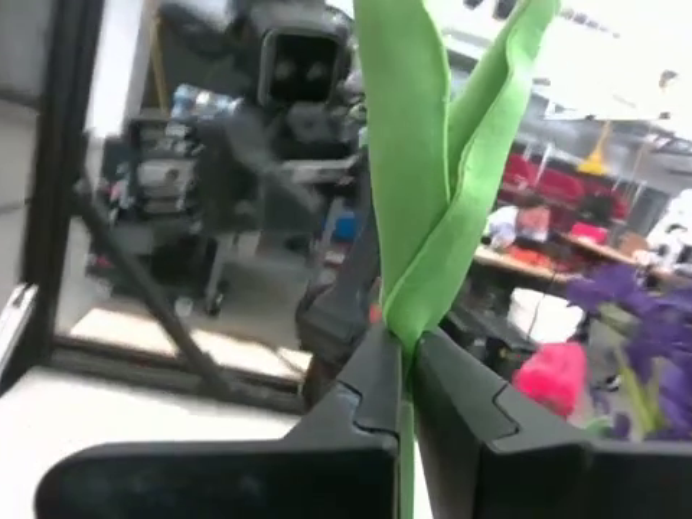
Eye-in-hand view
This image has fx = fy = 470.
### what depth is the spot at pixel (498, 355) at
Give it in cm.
219.1 cm

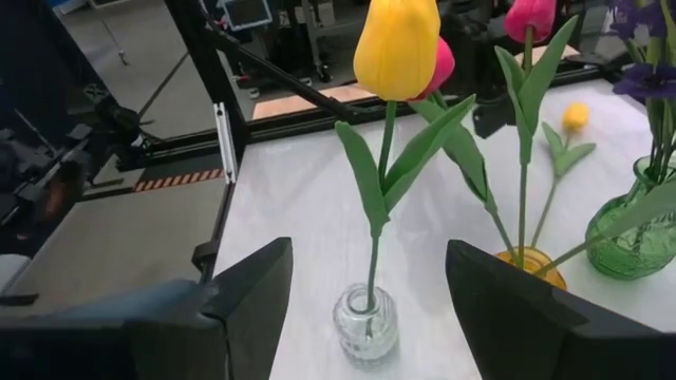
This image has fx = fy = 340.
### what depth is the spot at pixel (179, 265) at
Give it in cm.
163.3 cm

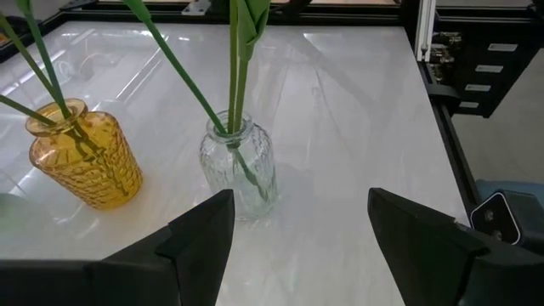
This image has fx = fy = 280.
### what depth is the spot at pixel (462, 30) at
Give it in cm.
49.7 cm

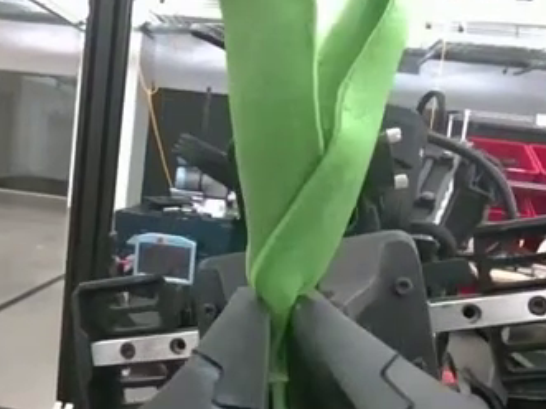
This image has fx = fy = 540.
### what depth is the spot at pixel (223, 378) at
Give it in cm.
6.7 cm

